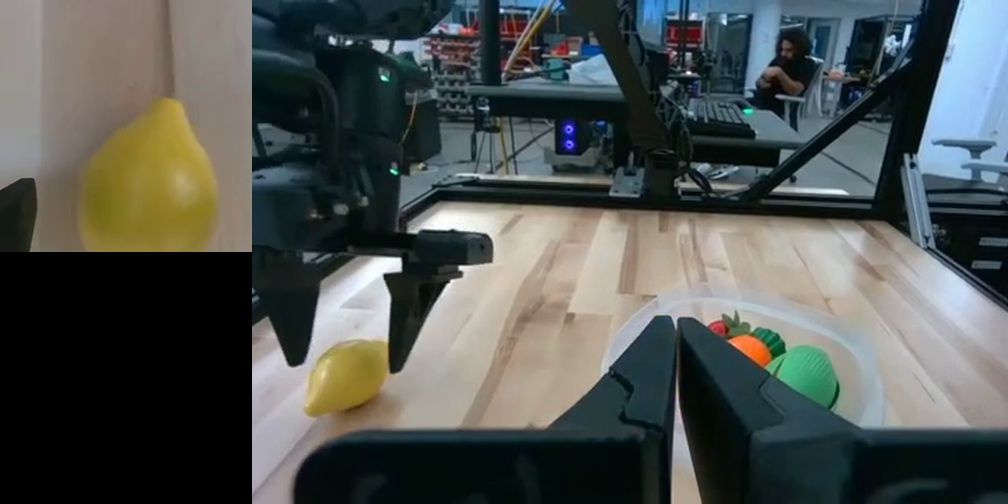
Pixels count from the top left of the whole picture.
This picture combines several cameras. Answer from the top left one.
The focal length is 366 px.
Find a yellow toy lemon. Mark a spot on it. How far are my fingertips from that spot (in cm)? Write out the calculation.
Where the fingertips would meet: at (156, 195), depth ≈ 10.9 cm
Yellow toy lemon: at (148, 198), depth ≈ 10.1 cm
Ahead = object depth − fingertip depth = 10.1 − 10.9 = -0.8 cm
Right of the fingertips ≈ -0.3 cm
Down from the fingertips ≈ 0.0 cm
Total distance = √(ahead² + right² + down²) = √((-0.8)² + (-0.3)² + 0.0²) = 0.9 cm
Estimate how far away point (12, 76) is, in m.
0.14
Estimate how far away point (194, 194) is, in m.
0.10
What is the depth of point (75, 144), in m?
0.14
